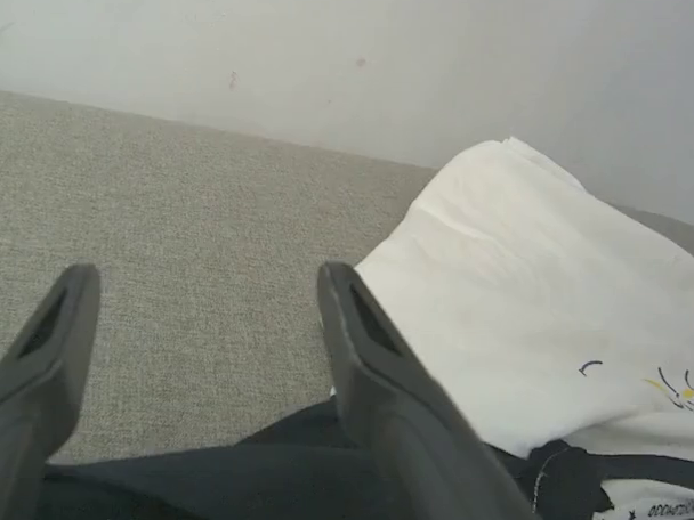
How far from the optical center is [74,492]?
0.170 m

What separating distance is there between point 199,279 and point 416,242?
0.145 meters

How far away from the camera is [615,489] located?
10.23 inches

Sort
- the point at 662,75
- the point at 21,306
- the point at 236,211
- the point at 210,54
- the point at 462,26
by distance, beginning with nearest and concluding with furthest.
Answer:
the point at 21,306
the point at 236,211
the point at 210,54
the point at 462,26
the point at 662,75

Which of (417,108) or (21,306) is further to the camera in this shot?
(417,108)

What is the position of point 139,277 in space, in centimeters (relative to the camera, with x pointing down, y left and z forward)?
(1.0, 9.7, 25.7)

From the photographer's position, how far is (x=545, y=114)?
0.677m

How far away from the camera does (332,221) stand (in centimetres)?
36.4

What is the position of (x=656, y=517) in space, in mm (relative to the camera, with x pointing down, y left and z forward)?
(103, -123, 265)

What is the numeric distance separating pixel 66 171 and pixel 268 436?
0.644 feet

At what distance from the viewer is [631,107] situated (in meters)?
0.700

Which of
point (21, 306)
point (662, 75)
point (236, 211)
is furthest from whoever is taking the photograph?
point (662, 75)

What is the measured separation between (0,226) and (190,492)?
16.2 cm

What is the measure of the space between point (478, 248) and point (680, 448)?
14.4cm

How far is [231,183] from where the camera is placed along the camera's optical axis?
361 millimetres

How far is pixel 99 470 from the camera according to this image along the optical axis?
17.1 centimetres

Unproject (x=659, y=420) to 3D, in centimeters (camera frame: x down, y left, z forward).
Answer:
(6.9, -13.4, 28.4)

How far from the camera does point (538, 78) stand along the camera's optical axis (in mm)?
642

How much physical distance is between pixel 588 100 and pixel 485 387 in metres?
0.505

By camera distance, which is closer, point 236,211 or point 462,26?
point 236,211

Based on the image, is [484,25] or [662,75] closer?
[484,25]

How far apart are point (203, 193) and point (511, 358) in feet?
0.621

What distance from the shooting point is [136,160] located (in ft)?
1.130
